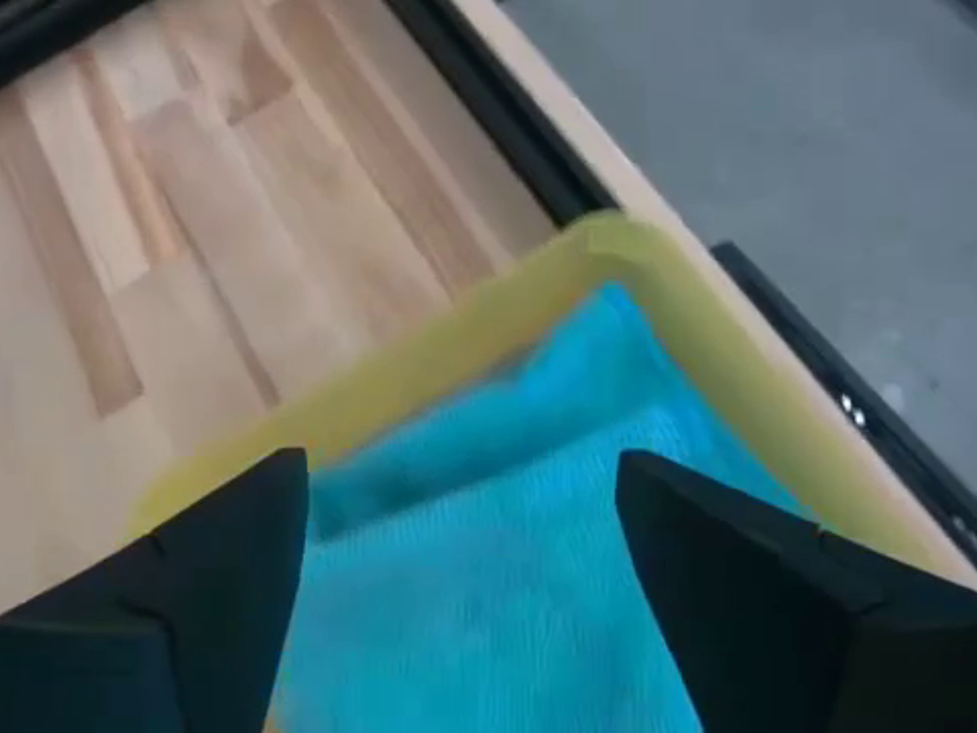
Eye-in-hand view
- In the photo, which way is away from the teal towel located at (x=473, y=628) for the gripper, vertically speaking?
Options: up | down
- up
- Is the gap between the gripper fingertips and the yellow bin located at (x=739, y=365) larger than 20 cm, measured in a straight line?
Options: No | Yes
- No
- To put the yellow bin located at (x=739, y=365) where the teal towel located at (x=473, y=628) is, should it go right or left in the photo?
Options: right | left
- left
